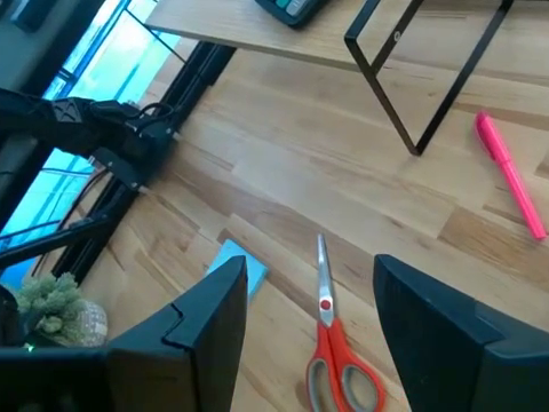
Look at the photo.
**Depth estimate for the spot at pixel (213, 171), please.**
56.6 centimeters.

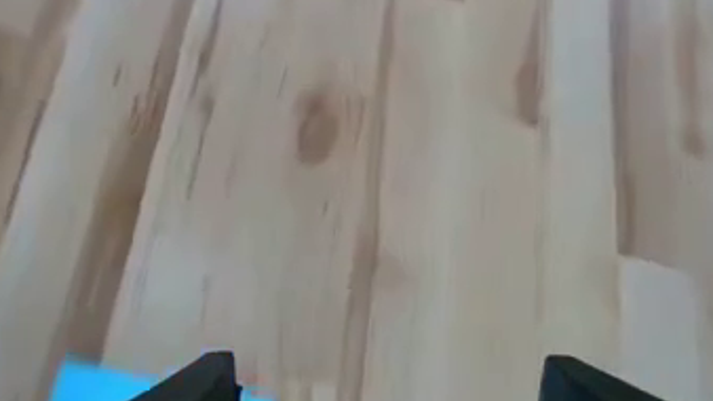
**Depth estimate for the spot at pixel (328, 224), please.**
29.3 centimeters.

